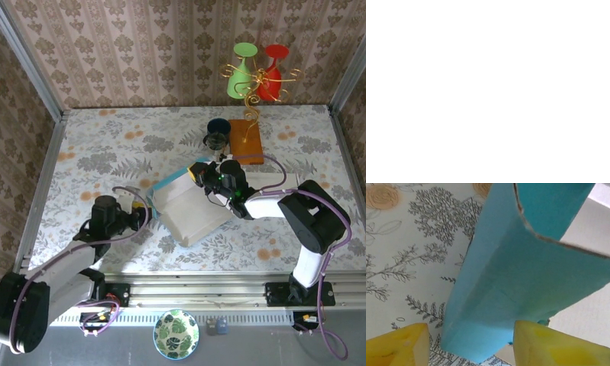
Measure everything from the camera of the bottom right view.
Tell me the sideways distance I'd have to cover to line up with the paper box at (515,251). 1.1 centimeters right
